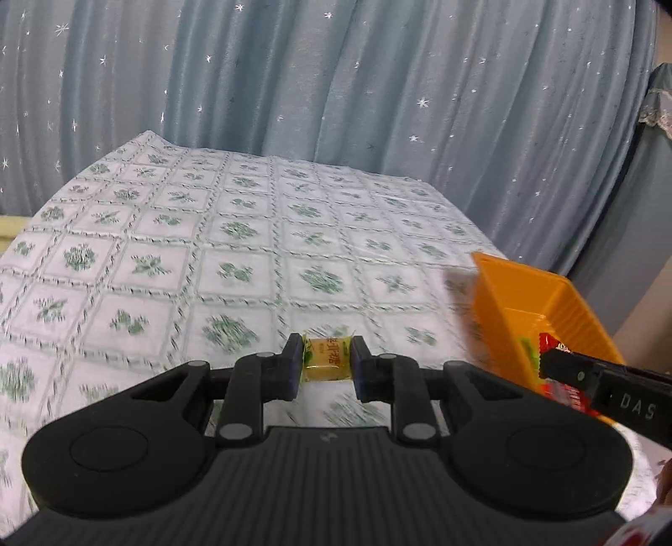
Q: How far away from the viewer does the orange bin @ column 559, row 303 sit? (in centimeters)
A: The depth is 39.9 cm.
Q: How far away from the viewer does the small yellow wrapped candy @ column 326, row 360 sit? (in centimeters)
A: The depth is 13.9 cm.
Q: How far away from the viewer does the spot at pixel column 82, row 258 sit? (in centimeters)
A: The depth is 29.0 cm.
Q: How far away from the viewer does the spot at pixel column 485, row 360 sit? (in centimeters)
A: The depth is 32.0 cm.
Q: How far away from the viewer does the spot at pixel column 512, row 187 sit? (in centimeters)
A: The depth is 86.2 cm.
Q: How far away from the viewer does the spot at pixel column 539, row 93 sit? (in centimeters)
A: The depth is 68.5 cm.
